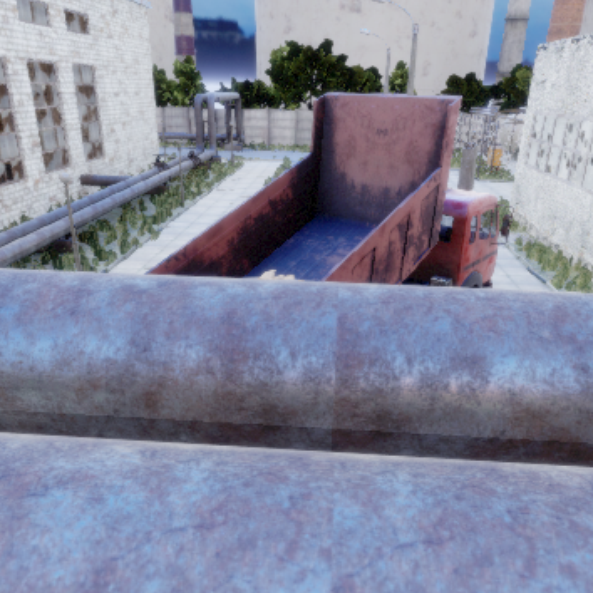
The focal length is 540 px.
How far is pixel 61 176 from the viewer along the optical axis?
16540 millimetres

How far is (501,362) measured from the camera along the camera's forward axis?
153cm

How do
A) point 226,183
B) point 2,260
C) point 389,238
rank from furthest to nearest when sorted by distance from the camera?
point 226,183 → point 2,260 → point 389,238

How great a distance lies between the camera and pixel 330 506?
2.67 ft

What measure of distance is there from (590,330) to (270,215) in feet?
32.5

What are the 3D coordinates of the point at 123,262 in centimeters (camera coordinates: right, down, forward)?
(-637, -121, 1990)

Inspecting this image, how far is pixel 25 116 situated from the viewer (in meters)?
25.3

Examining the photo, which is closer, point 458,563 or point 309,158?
point 458,563

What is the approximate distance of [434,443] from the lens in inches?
62.9

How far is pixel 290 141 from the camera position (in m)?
59.7

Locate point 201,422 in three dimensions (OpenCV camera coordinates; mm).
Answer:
(-289, 391, 1623)

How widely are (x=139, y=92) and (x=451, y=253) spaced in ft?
110

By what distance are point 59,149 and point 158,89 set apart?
37.5 m

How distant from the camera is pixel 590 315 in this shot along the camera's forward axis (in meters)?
1.60

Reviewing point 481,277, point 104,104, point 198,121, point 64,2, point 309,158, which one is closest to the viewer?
point 309,158

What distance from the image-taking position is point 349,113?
37.5 ft

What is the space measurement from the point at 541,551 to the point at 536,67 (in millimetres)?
29282

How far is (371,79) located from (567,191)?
47.4 metres

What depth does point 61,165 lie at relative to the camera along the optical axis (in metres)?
30.4

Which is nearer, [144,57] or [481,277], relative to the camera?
[481,277]

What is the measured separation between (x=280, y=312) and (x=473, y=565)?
1006 mm

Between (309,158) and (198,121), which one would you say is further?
(198,121)

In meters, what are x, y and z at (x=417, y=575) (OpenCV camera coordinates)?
(0.17, 0.39, 0.73)
